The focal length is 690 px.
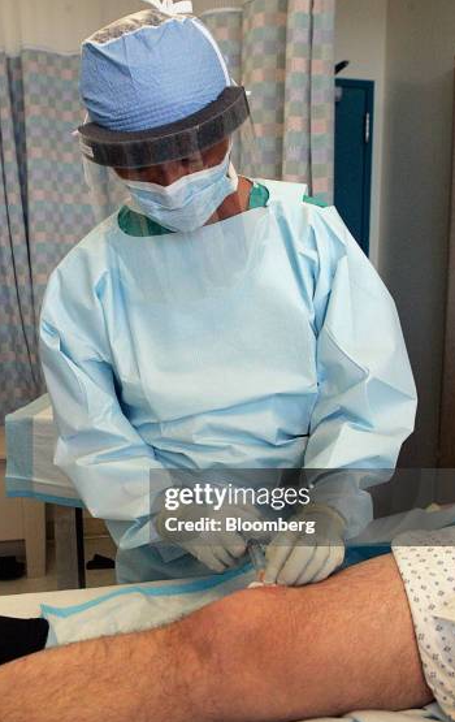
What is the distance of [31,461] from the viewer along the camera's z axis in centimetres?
162

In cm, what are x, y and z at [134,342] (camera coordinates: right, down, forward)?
(-15, -3, 114)

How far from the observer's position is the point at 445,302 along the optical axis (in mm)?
2324

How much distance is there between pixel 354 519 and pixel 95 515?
417 millimetres

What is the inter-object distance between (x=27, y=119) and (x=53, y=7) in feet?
1.47

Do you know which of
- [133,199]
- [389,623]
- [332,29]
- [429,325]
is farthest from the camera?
[429,325]

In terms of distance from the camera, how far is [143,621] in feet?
3.53

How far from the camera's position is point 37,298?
2.66 metres

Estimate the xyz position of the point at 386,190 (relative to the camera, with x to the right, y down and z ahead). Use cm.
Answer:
(64, -68, 277)

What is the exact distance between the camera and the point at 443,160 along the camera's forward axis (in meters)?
2.35

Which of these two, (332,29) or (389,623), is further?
(332,29)

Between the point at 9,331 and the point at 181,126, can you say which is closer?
the point at 181,126

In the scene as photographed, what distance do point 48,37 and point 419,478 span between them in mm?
2077

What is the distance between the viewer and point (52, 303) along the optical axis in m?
1.16

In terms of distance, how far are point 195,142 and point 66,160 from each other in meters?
1.78

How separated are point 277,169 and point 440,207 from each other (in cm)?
66

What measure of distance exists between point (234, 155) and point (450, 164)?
140cm

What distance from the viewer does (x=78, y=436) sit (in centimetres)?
115

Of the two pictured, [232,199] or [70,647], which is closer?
[70,647]

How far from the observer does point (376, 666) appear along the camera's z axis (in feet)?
2.86

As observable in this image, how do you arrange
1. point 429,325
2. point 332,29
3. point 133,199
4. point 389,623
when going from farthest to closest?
1. point 429,325
2. point 332,29
3. point 133,199
4. point 389,623

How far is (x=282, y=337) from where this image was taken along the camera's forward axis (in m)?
1.11

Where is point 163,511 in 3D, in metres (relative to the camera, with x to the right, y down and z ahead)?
(-0.10, 0.24, 1.09)
